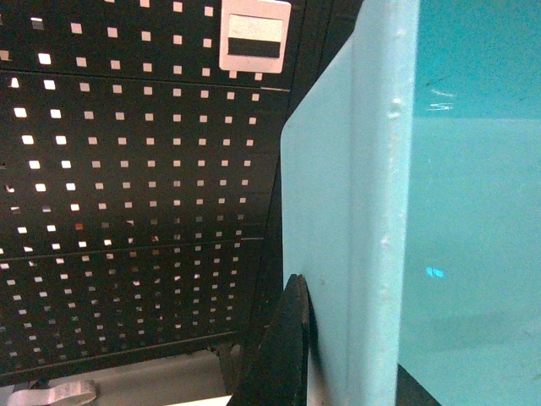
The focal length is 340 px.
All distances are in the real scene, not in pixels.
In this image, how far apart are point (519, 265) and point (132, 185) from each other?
479 mm

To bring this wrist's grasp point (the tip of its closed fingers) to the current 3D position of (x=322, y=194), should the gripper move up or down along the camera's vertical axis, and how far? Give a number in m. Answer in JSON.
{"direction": "up", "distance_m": 0.027}

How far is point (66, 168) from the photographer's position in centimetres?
45.6

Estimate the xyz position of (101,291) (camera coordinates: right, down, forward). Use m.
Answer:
(-0.313, 0.139, 0.612)

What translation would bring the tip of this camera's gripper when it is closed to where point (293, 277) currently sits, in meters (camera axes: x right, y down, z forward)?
(-0.004, -0.005, -0.007)

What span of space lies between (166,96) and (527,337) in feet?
1.421

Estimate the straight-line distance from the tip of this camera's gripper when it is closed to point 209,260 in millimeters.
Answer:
563

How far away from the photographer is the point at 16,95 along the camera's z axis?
38.2 cm

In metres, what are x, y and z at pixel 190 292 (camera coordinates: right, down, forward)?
(-0.169, 0.154, 0.672)

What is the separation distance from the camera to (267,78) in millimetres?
451

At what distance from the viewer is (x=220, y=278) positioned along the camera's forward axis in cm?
68.6

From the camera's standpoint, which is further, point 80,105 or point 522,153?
point 80,105

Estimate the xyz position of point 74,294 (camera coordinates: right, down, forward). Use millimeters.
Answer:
(-352, 141, 597)

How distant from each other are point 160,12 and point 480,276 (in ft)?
1.291

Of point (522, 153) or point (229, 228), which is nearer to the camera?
point (522, 153)

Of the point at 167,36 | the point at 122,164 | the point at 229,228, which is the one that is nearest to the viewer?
the point at 167,36

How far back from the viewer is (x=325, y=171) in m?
0.077

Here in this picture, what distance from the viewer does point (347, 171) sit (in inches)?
2.55

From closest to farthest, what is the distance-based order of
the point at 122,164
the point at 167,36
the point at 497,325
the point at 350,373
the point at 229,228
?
the point at 350,373 → the point at 497,325 → the point at 167,36 → the point at 122,164 → the point at 229,228

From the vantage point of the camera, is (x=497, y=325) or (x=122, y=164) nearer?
(x=497, y=325)

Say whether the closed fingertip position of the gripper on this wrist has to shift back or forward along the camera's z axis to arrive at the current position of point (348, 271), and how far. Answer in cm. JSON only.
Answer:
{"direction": "back", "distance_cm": 3.6}

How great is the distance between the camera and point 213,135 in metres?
0.494

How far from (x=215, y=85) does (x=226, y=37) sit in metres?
0.061

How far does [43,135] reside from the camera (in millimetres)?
420

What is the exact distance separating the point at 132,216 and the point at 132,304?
0.212 m

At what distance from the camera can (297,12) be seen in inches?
16.09

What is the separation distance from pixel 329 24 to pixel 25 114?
381 mm
